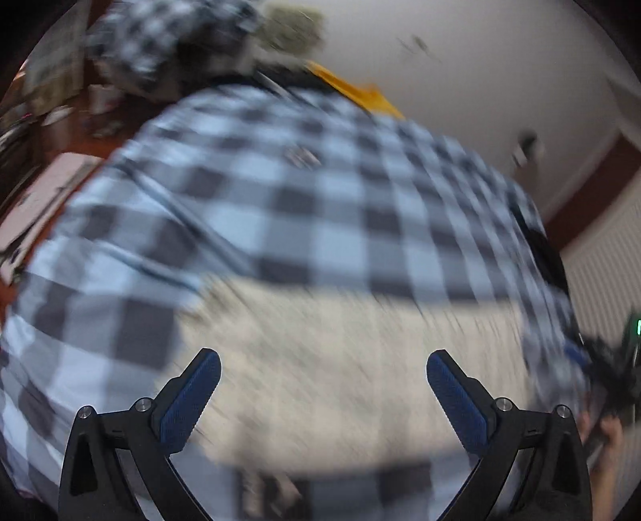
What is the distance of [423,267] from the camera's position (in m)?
0.369

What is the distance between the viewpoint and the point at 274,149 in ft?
1.348

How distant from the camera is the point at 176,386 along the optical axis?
7.3cm

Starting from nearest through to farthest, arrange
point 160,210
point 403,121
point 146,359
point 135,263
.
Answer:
1. point 146,359
2. point 135,263
3. point 160,210
4. point 403,121

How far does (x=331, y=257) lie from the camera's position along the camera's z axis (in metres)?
0.316

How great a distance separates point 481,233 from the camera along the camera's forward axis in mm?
516

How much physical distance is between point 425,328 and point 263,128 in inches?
19.08

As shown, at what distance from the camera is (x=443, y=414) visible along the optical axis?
0.236m

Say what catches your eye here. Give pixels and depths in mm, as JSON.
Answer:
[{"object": "beige garment", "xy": [340, 361], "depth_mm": 234}, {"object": "blue-and-grey checked cover", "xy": [279, 192], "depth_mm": 350}]

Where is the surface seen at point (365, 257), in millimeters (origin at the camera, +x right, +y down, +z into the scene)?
(56, -29, 337)

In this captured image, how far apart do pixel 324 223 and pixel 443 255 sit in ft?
0.737

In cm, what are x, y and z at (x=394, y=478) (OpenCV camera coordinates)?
(7.2, 20.5, 18.6)

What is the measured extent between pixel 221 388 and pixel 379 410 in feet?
0.503

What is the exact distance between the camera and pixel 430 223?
17.51 inches

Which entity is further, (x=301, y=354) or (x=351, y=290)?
(x=351, y=290)

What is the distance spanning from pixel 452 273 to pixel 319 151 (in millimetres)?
348

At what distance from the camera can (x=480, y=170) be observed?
2.431 feet

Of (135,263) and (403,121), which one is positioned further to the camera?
(403,121)
